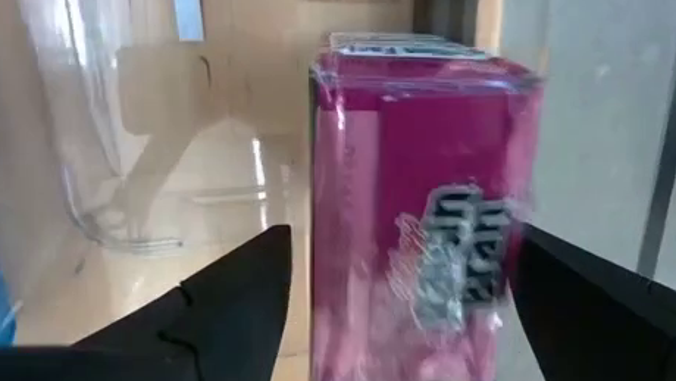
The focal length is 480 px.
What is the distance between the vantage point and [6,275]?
20.6cm

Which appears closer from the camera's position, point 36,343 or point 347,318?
point 347,318

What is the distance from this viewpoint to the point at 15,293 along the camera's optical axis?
0.21 meters

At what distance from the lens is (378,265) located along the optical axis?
0.09 metres

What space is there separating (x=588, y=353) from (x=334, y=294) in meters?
0.04

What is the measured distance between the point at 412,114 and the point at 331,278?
1.33 inches

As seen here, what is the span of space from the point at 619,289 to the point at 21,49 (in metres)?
0.20

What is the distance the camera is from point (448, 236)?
0.295 ft

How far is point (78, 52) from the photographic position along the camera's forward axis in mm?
185

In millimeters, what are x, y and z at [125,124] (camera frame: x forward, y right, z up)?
(198, -86, 27)

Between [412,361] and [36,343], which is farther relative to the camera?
[36,343]

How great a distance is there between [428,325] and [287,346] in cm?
17.1

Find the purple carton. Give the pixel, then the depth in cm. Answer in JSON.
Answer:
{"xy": [419, 230], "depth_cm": 8.9}

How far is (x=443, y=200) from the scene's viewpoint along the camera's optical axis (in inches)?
3.44

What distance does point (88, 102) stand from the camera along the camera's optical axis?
0.631 ft

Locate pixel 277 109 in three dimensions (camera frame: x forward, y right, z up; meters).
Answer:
(0.209, -0.026, 0.035)

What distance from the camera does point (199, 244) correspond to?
22.4 cm

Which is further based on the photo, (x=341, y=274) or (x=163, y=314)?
(x=341, y=274)
